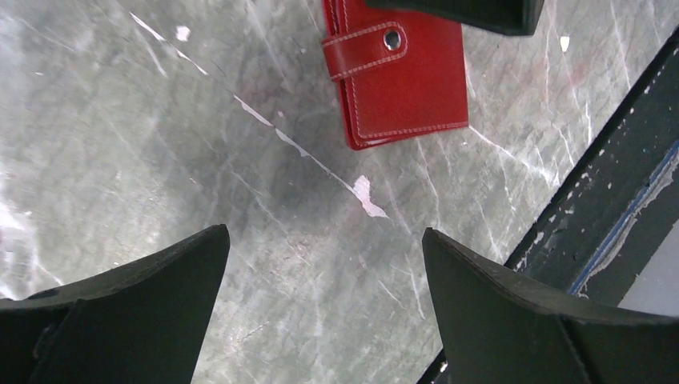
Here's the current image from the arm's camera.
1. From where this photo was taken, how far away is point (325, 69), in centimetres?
19.3
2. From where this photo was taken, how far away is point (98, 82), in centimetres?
16.3
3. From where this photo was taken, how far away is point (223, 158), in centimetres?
18.6
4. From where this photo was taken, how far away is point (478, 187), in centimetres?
23.8
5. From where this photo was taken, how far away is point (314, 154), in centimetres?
20.0
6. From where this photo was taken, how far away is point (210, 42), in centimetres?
17.4
